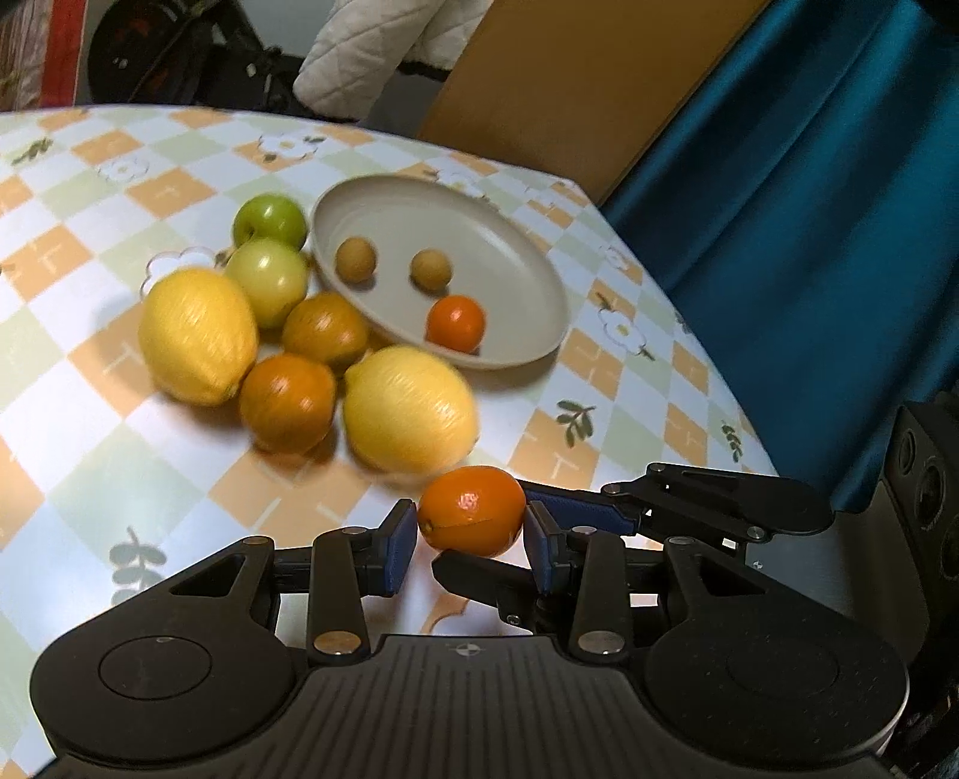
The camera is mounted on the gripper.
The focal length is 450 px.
<question>Does a leftward nudge carry the yellow lemon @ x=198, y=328 away from the centre or toward the centre of the image?
A) away from the centre
B) toward the centre</question>
<answer>A</answer>
<question>Suppose something hits the yellow lemon on the side next to the small orange @ x=454, y=320. Does the yellow lemon move right or left in the image?
A) left
B) right</question>
<answer>A</answer>
<question>If this scene were split into depth-ordered layers for compositing, would the layer for the small orange @ x=454, y=320 sit above the layer for the yellow lemon?
A) no
B) yes</question>
<answer>A</answer>
<question>If someone denied that the yellow lemon is farther from the camera than the small orange @ x=454, y=320, would they be right or wrong?
A) right
B) wrong</question>
<answer>A</answer>
